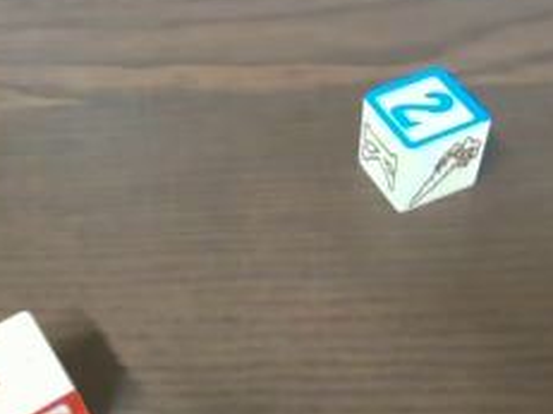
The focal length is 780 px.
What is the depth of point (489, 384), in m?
0.220
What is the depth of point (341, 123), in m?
0.286
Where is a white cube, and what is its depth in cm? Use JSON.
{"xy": [424, 132], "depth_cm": 23.7}
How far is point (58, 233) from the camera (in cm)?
27.0
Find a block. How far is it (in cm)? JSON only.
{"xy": [10, 391], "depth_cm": 20.5}
